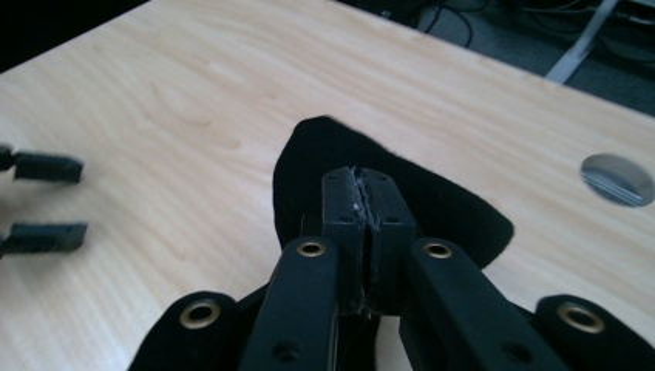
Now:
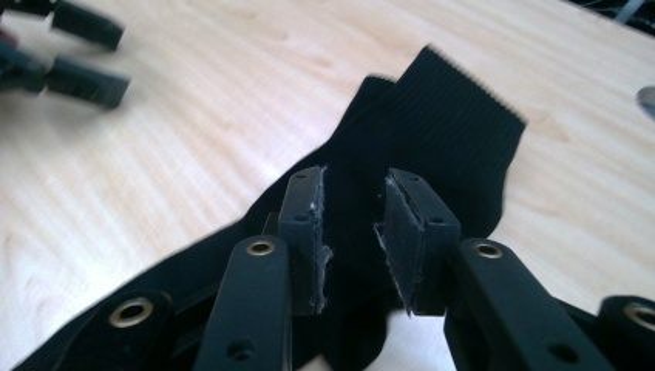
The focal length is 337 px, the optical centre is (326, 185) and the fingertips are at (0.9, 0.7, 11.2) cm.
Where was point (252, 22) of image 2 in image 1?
[207, 131]
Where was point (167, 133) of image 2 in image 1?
[127, 271]
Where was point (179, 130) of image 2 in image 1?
[139, 266]
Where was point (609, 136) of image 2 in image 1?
[554, 220]
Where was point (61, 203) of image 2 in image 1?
[25, 364]
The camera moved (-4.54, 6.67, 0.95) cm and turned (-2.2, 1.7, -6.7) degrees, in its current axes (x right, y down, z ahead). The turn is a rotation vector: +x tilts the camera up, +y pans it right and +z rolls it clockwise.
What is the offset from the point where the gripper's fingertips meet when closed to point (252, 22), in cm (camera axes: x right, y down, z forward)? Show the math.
Match in image 1: (207, 131)
Lens distortion: small
Without the rotation = (207, 131) rotated by (2.2, -1.7, 6.7) degrees = (203, 103)
Shift in y = 103 - 22 = 81 px
Pixels from centre = 103 - 185 = -82 px
Depth = (focal length * move down - pixels from centre * move ahead) / shift = (337 * 6.67 - (-82) * 0.95) / 81 = (2247.79 - (-77.9)) / 81 = 2325.69 / 81 = 28.7 cm
Right of the camera = (x - centre x) * depth / focal length = (252 - 326) * 28.7 / 337 = -6.3 cm
Down from the camera = (y - centre y) * depth / focal length = (22 - 185) * 28.7 / 337 = -13.9 cm
From the fingertips = (right, down, depth) - fingertips = (-6.3, -13.9, 28.7) - (0.9, 0.7, 11.2) = (-7.2, -14.6, 17.5) cm
If I closed now, would that point be between the fingertips? no
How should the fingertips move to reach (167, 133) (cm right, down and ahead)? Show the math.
Match in image 1: (127, 271)
Lens distortion: small
Without the rotation = (127, 271) rotated by (2.2, -1.7, 6.7) degrees = (107, 234)
Shift in y = 234 - 133 = 101 px
Pixels from centre = 234 - 185 = 49 px
Depth = (focal length * move down - pixels from centre * move ahead) / shift = (337 * 6.67 - 49 * 0.95) / 101 = (2247.79 - 46.55) / 101 = 2201.24 / 101 = 21.8 cm
Right of the camera = (x - centre x) * depth / focal length = (167 - 326) * 21.8 / 337 = -10.3 cm
Down from the camera = (y - centre y) * depth / focal length = (133 - 185) * 21.8 / 337 = -3.4 cm
From the fingertips = (right, down, depth) - fingertips = (-10.3, -3.4, 21.8) - (0.9, 0.7, 11.2) = (-11.2, -4.1, 10.6) cm
If I closed now, would that point be between the fingertips? no
